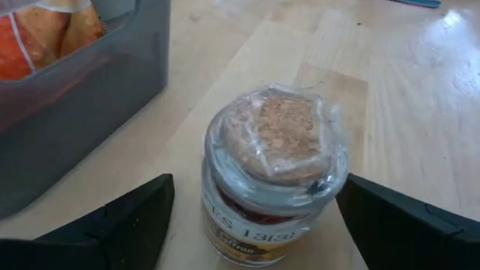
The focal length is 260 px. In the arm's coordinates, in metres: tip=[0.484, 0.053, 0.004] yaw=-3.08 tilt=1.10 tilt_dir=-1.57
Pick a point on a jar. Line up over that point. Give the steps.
Jar: at (272, 175)
Spot straight below the gripper: (252, 181)
Offset right in the picture: about -0.007 m (measured in the arm's xy plane; from this camera angle, the point appears right of the landing spot)
Offset up in the picture: about -0.029 m (measured in the arm's xy plane; from this camera angle, the point appears above the landing spot)
Picture right, in the arm's axes = (cos(yaw), sin(yaw)) = (cos(-3.08), sin(-3.08)) = (-0.998, -0.062)
Picture up, in the arm's axes = (-sin(yaw), cos(yaw)) = (0.062, -0.998)
Move = offset right * picture right + offset up * picture up = -0.007 * (-0.998, -0.062) + (-0.029) * (0.062, -0.998) = (0.005, 0.029) m
New position = tip + move = (0.484, 0.053) + (0.005, 0.029) = (0.489, 0.082) m
Length of the move = sqrt(0.005^2 + 0.029^2) = 0.029 m
Already lined up (within 0.02 m)? 0.029 >= 0.02, so no
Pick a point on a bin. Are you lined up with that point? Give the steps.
Bin: at (67, 110)
Spot straight below the gripper: (252, 181)
Offset right in the picture: about -0.077 m
Offset up in the picture: about 0.016 m
Picture right, in the arm's axes = (cos(yaw), sin(yaw)) = (cos(-3.08), sin(-3.08)) = (-0.998, -0.062)
Picture up, in the arm's axes = (-sin(yaw), cos(yaw)) = (0.062, -0.998)
Move = offset right * picture right + offset up * picture up = -0.077 * (-0.998, -0.062) + 0.016 * (0.062, -0.998) = (0.078, -0.011) m
New position = tip + move = (0.484, 0.053) + (0.078, -0.011) = (0.562, 0.042) m
Length of the move = sqrt(0.078^2 + (-0.011)^2) = 0.079 m
Lined up (within 0.02 m)? 0.079 >= 0.02, so no
